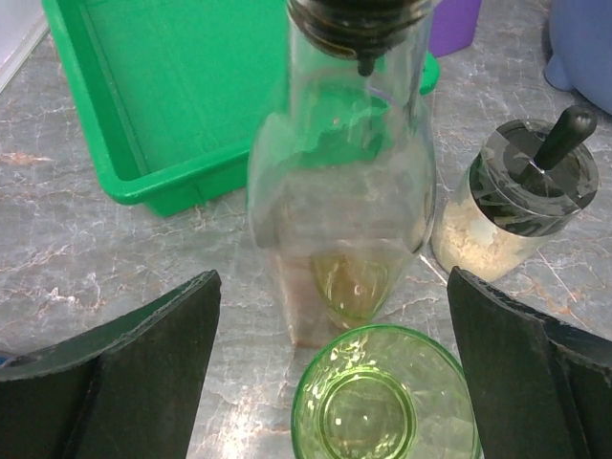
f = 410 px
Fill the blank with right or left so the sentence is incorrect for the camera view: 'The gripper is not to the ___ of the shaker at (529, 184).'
left
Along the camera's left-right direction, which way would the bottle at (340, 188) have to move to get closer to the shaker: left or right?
right
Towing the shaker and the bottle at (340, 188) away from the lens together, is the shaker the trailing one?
no
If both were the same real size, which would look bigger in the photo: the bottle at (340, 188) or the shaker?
the bottle
